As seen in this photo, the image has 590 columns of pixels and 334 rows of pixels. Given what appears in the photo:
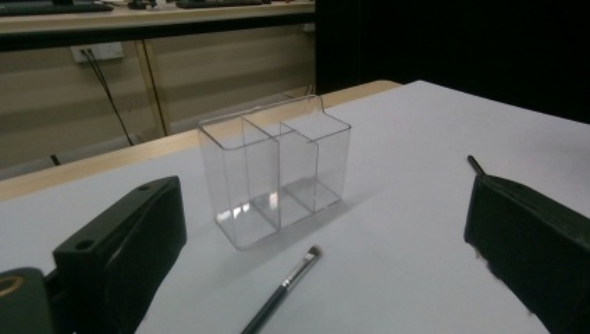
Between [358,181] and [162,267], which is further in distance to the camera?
[358,181]

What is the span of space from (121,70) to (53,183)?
3.481ft

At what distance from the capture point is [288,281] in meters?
0.234

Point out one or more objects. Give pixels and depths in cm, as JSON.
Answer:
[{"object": "makeup brush", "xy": [283, 288], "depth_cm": 22.6}]

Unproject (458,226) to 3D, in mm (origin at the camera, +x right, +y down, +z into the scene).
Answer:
(160, 58, 291)

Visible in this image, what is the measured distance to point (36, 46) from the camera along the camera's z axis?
80.4 centimetres

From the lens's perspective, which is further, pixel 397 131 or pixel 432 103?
pixel 432 103

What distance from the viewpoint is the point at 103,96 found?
1.251 m

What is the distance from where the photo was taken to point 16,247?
0.264 meters

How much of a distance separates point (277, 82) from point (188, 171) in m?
1.540

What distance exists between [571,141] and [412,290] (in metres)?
0.404

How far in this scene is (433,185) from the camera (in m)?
0.347

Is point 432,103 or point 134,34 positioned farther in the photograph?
point 134,34

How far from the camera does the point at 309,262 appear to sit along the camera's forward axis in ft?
0.817

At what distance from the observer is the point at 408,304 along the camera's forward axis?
0.221 m

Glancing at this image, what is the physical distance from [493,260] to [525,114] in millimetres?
579

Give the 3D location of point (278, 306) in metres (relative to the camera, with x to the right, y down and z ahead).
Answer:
(-0.011, 0.102, 0.218)

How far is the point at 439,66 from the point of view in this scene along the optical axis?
118.9cm
